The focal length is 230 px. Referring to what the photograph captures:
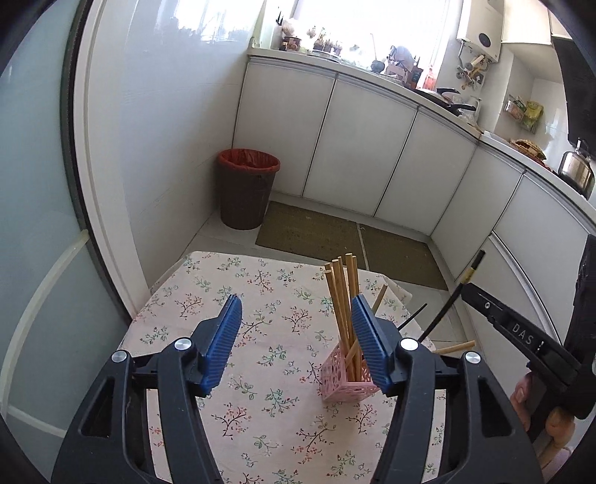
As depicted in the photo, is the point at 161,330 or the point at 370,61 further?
the point at 370,61

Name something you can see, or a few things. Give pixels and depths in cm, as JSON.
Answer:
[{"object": "pink holder", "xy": [345, 384], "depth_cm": 23.9}]

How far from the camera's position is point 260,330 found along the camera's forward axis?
375mm

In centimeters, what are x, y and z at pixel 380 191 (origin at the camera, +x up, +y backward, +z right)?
(26.8, -111.0, 42.0)

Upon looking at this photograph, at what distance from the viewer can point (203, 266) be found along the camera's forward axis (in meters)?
0.451

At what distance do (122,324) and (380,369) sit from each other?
444mm

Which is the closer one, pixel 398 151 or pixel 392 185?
pixel 398 151

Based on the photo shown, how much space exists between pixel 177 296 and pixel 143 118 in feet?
1.257

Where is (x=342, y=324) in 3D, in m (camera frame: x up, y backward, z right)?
(-0.099, -0.269, 0.055)

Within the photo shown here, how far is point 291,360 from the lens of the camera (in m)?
0.345

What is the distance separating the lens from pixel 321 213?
1.251m

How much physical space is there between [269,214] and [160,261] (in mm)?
609

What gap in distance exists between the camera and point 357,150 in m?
0.991

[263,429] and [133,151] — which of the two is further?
[133,151]

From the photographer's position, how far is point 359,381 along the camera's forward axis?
0.920 ft

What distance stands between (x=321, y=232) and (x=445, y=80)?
144.3 cm

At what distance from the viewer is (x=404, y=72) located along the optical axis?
1028mm

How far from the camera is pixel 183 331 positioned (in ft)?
1.092
